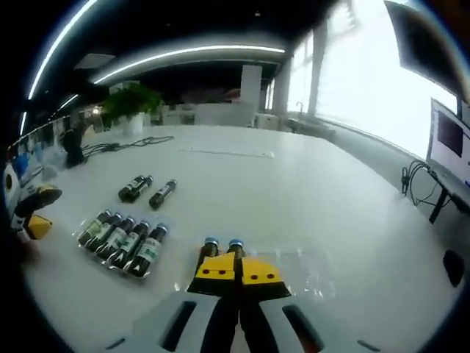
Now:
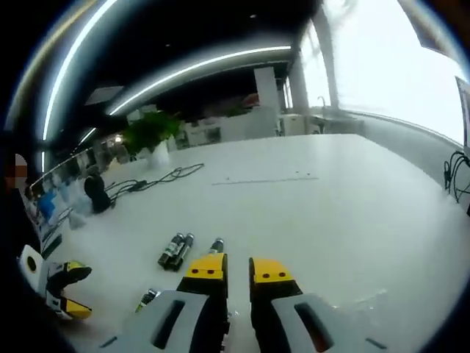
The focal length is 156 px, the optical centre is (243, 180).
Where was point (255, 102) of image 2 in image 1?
[236, 97]
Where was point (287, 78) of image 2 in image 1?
[273, 80]
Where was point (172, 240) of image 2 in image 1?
[134, 179]
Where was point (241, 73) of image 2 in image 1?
[229, 66]
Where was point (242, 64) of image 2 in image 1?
[233, 58]
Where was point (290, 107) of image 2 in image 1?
[269, 108]
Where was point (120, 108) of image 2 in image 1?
[106, 78]
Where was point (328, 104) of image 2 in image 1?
[305, 110]
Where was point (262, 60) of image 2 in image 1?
[253, 58]
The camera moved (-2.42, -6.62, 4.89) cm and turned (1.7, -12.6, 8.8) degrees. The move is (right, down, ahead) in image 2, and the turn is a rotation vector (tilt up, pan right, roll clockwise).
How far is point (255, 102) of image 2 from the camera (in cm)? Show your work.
In image 1: (236, 97)
Lens distortion: too large to triangulate
Estimated depth: about 460.7 cm
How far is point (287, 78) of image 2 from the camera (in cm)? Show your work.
In image 1: (273, 80)
Lens distortion: too large to triangulate
Estimated depth: about 425.7 cm
